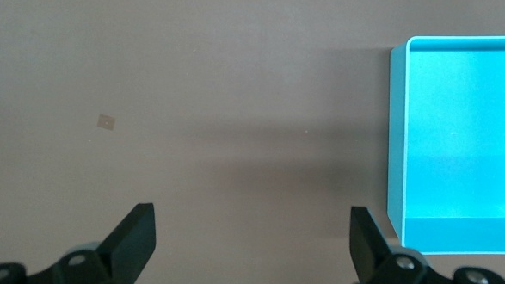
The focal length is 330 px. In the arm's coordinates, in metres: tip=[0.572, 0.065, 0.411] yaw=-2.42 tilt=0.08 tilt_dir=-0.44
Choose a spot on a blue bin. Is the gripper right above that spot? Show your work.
Blue bin: at (395, 136)
Where the gripper would land: (277, 117)
Gap right in the picture ≈ 0.190 m
Gap up in the picture ≈ -0.026 m
Picture right, in the arm's axes = (cos(yaw), sin(yaw)) = (cos(-2.42), sin(-2.42)) = (-0.751, -0.661)
Picture up, in the arm's axes = (-sin(yaw), cos(yaw)) = (0.661, -0.751)
Move = gap right × picture right + gap up × picture up = 0.190 × (-0.751, -0.661) + (-0.026) × (0.661, -0.751) = (-0.160, -0.106) m
Goal = tip + move = (0.572, 0.065) + (-0.160, -0.106) = (0.412, -0.041) m
Distance to move = √((-0.160)² + (-0.106)²) = 0.192 m
Lined up (within 0.02 m)? 0.192 ≥ 0.02, so no
